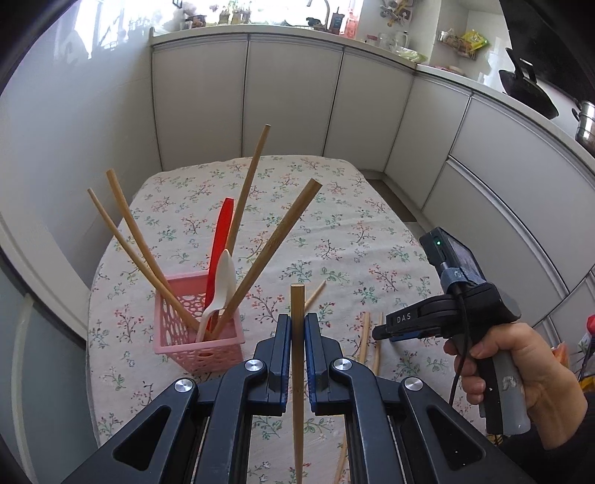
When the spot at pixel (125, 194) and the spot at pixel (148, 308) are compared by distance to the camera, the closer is the spot at pixel (148, 308).
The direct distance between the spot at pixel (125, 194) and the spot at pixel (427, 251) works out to 812 millimeters.
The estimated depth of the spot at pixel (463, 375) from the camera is 150 millimeters.
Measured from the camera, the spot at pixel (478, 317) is 139 millimeters away.
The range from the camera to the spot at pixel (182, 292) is 209 millimeters.
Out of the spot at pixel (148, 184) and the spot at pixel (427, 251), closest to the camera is the spot at pixel (427, 251).
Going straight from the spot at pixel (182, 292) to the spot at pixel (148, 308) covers 117 millimeters.
